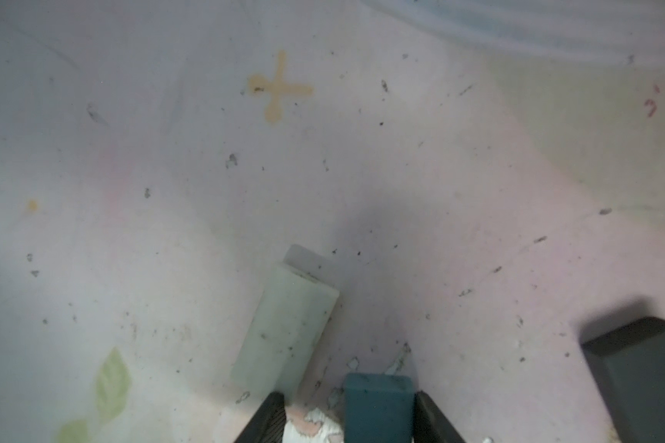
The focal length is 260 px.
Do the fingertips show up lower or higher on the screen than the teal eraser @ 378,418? higher
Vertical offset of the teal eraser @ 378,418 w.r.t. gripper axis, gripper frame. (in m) 0.003 down
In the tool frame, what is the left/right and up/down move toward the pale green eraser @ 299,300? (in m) 0.018 left, then 0.030 up
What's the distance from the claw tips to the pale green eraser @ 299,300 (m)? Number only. 0.036
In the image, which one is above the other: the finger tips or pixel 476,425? the finger tips
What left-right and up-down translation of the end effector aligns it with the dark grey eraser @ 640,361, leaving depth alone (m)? 0.093 right, then 0.019 up
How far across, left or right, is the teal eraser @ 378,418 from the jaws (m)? 0.010 right
